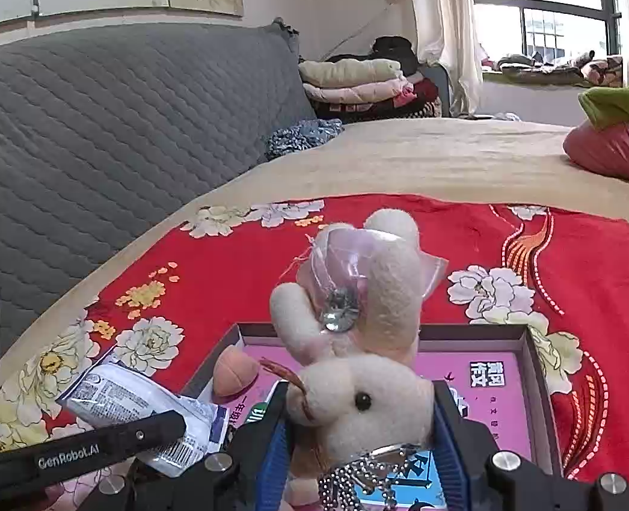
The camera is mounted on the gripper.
Depth comparison between the spot at 473,105 and the spot at 279,327: which is farther?
the spot at 473,105
Quick one: the spot at 302,10 nearer the lens than the spot at 466,259? Answer yes or no.
no
From this vantage point, how far off is the spot at 178,353?
0.392 m
